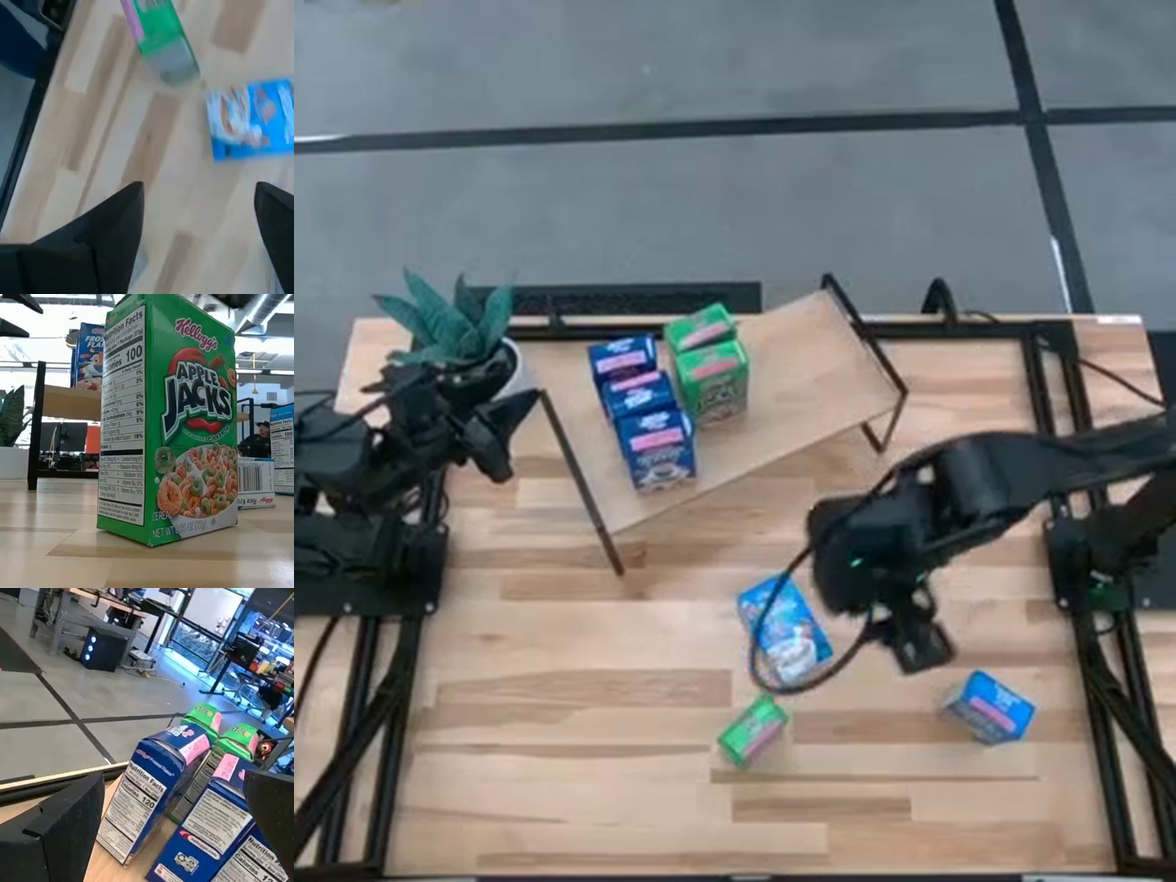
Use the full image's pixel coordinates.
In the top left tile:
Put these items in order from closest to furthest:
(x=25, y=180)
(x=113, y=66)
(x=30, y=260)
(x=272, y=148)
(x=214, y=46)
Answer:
(x=30, y=260) < (x=272, y=148) < (x=214, y=46) < (x=113, y=66) < (x=25, y=180)

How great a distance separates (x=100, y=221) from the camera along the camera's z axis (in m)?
0.07

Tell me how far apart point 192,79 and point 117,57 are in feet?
0.33

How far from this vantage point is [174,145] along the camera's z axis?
0.33 metres

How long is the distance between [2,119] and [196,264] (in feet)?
4.12

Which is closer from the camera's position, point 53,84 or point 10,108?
point 53,84

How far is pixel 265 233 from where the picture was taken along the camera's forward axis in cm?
9.2

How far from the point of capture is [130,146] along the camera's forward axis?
34.2cm

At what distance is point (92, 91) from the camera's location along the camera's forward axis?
1.165 feet

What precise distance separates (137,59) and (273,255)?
0.29 meters

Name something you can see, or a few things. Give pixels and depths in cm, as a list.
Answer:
- green box (157, 34): 20.5 cm
- blue box (271, 118): 25.5 cm

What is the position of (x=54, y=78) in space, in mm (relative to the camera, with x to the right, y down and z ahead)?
(-123, -91, 371)

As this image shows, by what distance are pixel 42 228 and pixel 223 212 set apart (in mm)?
246

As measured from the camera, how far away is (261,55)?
0.29 meters

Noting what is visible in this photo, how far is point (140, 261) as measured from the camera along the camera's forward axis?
34.1 cm

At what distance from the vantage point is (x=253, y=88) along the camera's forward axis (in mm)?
259

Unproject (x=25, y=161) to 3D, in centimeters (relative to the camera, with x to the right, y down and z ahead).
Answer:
(-16.6, 2.0, 38.5)

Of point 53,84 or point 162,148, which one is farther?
point 53,84
